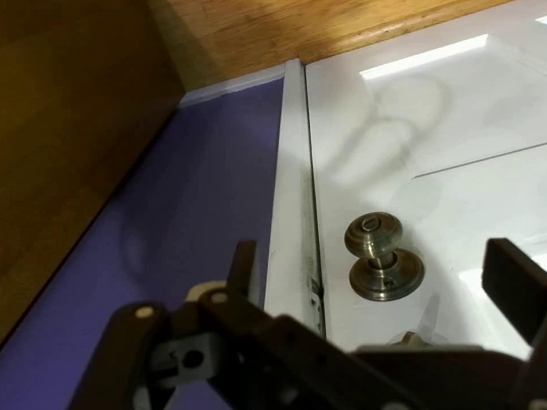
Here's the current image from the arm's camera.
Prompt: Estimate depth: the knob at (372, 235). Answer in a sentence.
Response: From the look of it, the knob at (372, 235) is 0.347 meters from the camera.

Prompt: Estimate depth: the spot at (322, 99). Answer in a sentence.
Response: From the look of it, the spot at (322, 99) is 0.860 meters from the camera.

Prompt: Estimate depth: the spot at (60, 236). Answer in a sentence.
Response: From the look of it, the spot at (60, 236) is 0.605 meters from the camera.

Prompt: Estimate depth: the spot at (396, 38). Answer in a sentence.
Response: From the look of it, the spot at (396, 38) is 1.079 meters from the camera.

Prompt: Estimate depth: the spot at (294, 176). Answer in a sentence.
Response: From the look of it, the spot at (294, 176) is 0.575 meters from the camera.

